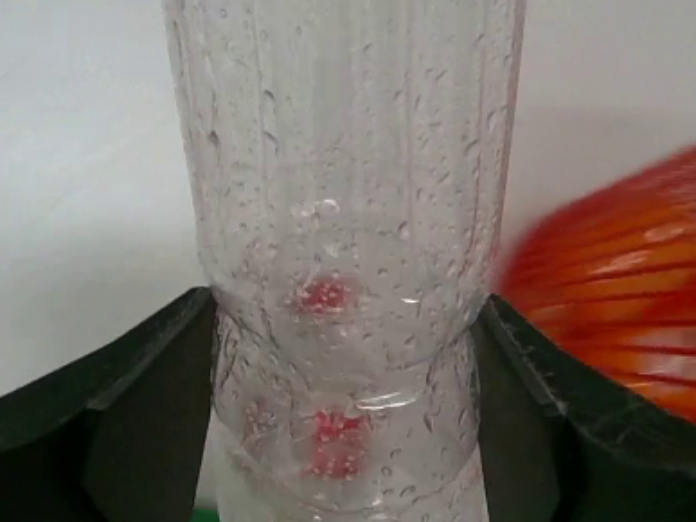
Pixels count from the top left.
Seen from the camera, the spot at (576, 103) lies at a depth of 489 millimeters.
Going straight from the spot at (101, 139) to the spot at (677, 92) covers 416 millimeters.
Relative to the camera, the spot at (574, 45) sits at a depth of 493 millimeters.
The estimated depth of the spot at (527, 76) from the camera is 476 millimeters.
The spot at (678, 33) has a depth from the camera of 532 millimeters.
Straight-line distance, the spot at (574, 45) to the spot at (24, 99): 361 millimeters.
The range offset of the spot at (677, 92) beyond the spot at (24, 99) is 165 millimeters.
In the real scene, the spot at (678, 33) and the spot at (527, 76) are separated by 154 millimeters, point to point.
